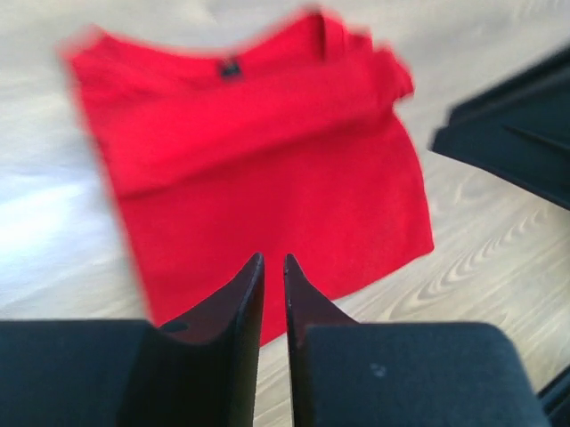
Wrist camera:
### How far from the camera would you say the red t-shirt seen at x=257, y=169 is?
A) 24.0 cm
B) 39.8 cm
A) 24.0 cm

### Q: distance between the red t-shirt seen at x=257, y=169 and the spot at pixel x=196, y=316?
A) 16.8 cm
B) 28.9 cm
A) 16.8 cm

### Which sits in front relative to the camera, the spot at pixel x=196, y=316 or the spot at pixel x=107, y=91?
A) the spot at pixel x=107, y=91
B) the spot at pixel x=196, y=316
B) the spot at pixel x=196, y=316

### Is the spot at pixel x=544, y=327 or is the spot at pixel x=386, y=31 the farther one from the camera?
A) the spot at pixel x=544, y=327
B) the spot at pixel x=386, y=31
A) the spot at pixel x=544, y=327

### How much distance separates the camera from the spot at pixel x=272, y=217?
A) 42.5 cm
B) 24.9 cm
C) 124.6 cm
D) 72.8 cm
B) 24.9 cm

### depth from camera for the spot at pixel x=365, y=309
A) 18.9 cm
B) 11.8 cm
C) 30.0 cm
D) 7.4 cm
C) 30.0 cm

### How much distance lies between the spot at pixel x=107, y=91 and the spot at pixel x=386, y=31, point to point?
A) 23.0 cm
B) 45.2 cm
A) 23.0 cm

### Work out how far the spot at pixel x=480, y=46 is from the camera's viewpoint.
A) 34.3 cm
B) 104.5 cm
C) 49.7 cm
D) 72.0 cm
A) 34.3 cm

